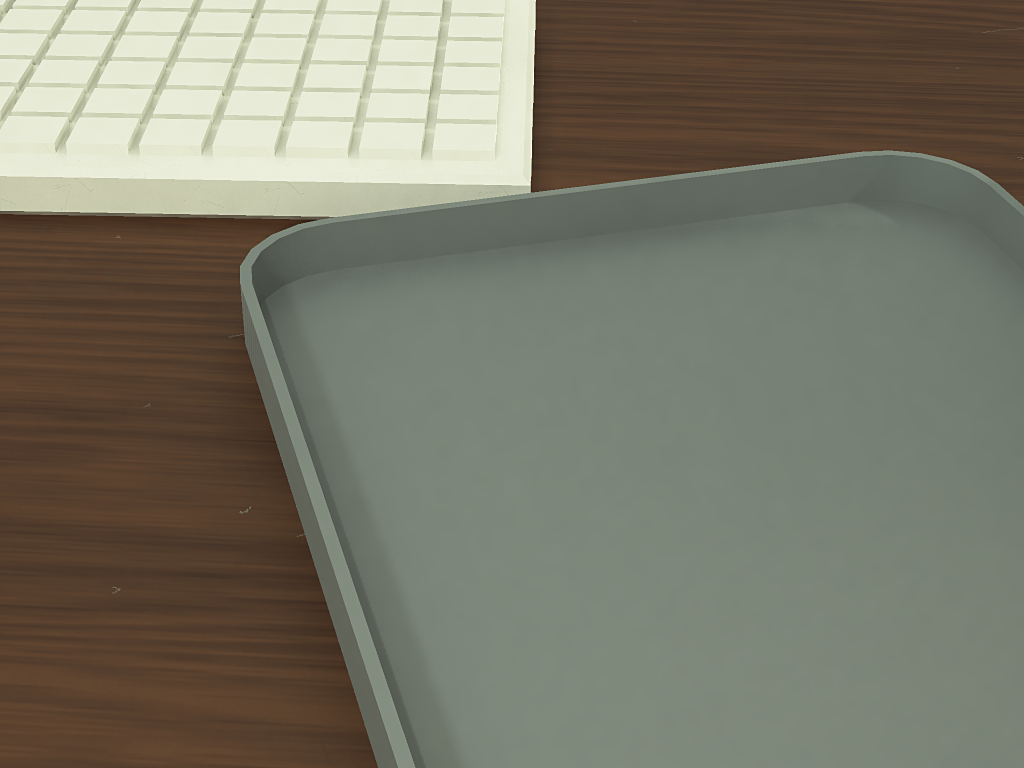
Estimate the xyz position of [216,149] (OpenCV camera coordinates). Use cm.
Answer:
(-7.6, -6.1, 46.7)

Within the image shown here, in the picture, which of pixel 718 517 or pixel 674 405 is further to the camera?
pixel 674 405

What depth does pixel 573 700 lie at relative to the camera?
12.36 inches

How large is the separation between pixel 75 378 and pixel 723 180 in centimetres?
16.9

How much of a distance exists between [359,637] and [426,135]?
0.668 feet

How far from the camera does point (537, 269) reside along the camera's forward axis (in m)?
0.44

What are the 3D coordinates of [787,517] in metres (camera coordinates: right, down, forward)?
(0.055, 0.027, 0.359)

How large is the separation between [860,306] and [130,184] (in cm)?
18.7

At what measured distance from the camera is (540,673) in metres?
0.32

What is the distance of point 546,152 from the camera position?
1.652 ft

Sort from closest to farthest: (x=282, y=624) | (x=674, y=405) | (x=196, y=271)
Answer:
(x=282, y=624) < (x=674, y=405) < (x=196, y=271)

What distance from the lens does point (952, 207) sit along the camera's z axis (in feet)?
1.53

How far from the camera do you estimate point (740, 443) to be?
14.96 inches

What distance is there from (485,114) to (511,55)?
4.8 centimetres

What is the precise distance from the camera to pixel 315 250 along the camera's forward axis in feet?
1.43

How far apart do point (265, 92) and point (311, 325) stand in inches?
4.06

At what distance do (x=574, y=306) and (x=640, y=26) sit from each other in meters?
0.18

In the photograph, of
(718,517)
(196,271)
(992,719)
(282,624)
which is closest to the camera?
(992,719)

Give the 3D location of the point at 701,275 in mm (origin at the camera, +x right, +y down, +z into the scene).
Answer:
(46, -26, 440)

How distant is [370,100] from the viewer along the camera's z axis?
19.32 inches

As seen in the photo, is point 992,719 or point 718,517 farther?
point 718,517

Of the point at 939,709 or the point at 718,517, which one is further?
the point at 718,517

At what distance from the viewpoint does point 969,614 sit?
1.096 feet
